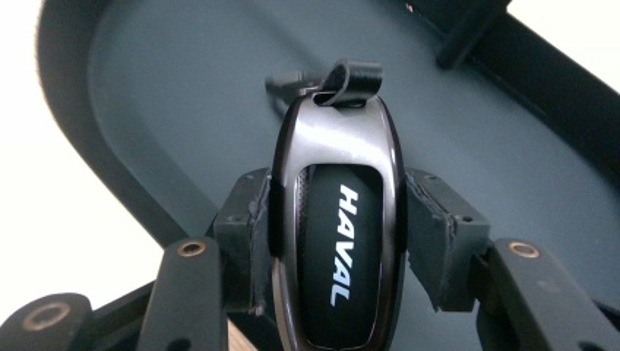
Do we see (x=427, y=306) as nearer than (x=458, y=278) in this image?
No

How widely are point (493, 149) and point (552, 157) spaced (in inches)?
1.02

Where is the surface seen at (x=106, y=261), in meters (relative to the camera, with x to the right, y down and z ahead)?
(-0.089, 0.038, 0.138)

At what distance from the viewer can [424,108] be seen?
147 millimetres

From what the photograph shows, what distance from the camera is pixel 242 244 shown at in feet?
0.226

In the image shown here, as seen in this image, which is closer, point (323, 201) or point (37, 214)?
point (323, 201)

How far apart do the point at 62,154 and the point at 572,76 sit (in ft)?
0.720

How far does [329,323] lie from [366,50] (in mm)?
123

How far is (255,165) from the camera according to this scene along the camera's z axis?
0.144 metres

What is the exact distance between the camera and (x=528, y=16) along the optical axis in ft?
0.510

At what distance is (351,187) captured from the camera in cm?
8.7

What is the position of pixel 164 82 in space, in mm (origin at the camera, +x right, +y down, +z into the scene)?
(-70, -45, 153)

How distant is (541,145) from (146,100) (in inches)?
7.24

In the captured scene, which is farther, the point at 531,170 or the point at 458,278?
the point at 531,170

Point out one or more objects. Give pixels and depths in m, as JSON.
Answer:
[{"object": "tray floor", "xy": [182, 94], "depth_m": 0.152}, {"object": "glossy black car key fob", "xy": [337, 234], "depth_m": 0.085}]

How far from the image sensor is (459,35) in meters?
0.131

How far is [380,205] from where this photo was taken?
8.7 cm

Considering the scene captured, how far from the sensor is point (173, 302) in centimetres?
5.3
